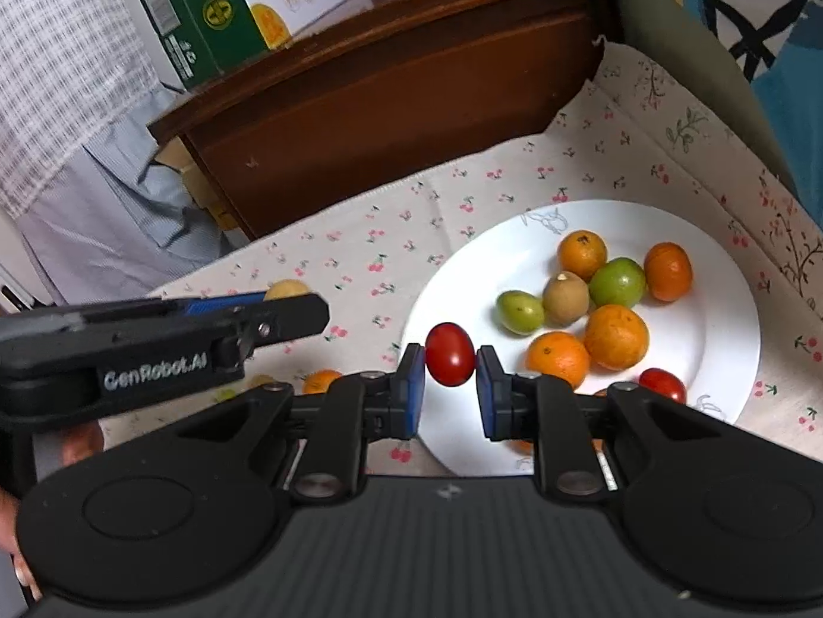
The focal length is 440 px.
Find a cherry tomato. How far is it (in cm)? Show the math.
Position in the image: (450, 354)
Edges: (450, 323), (450, 386)
Size in the image = 386 − 323 = 63 px
True size ≈ 2.2 cm
Distance = focal length × true size ÷ size in the image = 440 × 2.2 ÷ 63 = 15.4 cm
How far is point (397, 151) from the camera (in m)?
0.436
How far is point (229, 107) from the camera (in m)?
0.380
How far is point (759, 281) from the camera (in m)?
0.202
